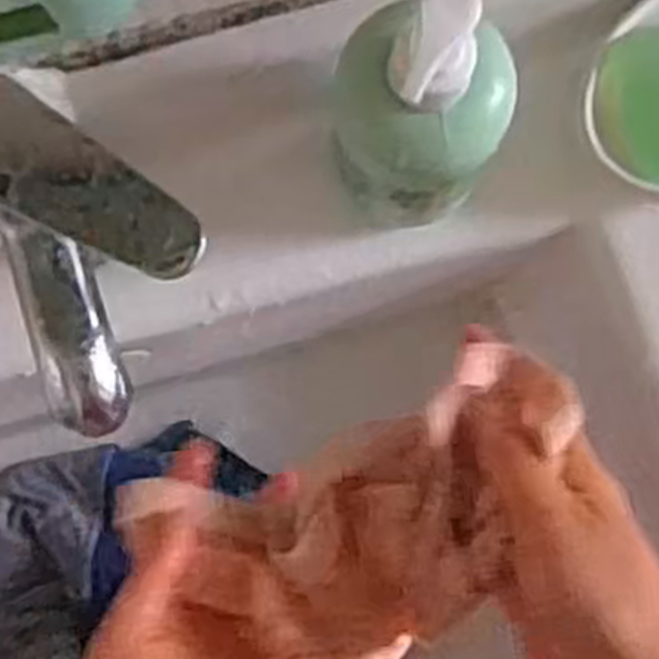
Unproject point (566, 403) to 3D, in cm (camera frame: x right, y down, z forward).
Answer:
(8.8, 2.8, 42.6)

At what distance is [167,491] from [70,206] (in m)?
0.130

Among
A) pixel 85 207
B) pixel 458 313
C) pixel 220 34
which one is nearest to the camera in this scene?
pixel 85 207

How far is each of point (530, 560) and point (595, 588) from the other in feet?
0.092

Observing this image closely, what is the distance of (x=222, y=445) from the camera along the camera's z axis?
2.087 ft

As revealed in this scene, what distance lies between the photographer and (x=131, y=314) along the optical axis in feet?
1.799

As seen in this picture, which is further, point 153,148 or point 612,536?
point 153,148

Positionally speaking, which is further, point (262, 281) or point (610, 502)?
point (262, 281)

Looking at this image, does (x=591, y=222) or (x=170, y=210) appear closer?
(x=170, y=210)

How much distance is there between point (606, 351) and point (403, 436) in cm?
17.2

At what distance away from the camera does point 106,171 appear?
0.390 meters

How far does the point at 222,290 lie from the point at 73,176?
173 mm

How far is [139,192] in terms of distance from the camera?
0.391 metres

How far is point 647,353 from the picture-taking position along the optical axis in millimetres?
546

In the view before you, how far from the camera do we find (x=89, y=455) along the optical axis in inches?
24.55

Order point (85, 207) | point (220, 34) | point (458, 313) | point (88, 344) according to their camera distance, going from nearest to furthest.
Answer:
point (85, 207)
point (88, 344)
point (220, 34)
point (458, 313)

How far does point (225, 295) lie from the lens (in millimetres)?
555

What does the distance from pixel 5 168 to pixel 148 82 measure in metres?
0.150

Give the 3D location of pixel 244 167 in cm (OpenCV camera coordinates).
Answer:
(-4.0, -7.6, 54.2)

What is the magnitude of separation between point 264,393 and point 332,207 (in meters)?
0.153

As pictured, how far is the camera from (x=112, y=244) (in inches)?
15.45

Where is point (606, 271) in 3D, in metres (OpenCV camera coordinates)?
(0.134, -0.028, 0.556)

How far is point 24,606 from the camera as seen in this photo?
0.617 metres
